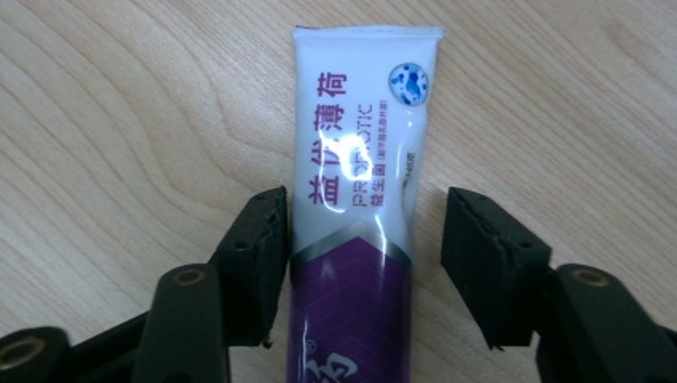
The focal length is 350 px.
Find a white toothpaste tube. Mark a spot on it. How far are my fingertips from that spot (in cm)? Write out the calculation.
Where the fingertips would meet: at (365, 211), depth ≈ 11.2 cm
White toothpaste tube: at (364, 66), depth ≈ 10.0 cm
Ahead = object depth - fingertip depth = 10.0 - 11.2 = -1.2 cm
Right of the fingertips ≈ -0.1 cm
Down from the fingertips ≈ -4.2 cm
Straight-line distance = √(ahead² + right² + down²) = √((-1.2)² + (-0.1)² + (-4.2)²) = 4.4 cm
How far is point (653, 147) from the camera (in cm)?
11.1
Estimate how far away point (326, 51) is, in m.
0.102
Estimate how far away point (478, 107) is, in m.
0.112
